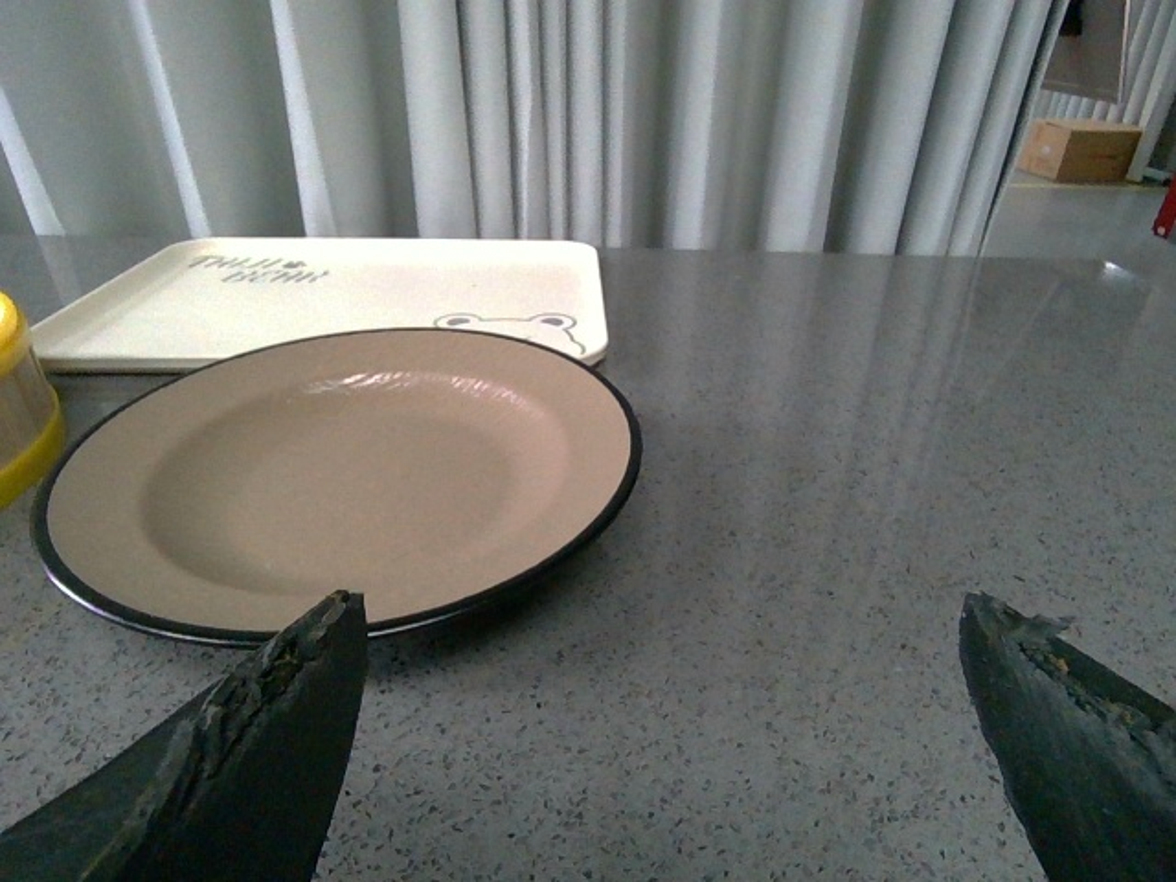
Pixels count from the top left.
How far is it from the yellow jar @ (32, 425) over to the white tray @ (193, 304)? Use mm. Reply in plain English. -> The distance from the yellow jar @ (32, 425) to the white tray @ (193, 304) is 241 millimeters.
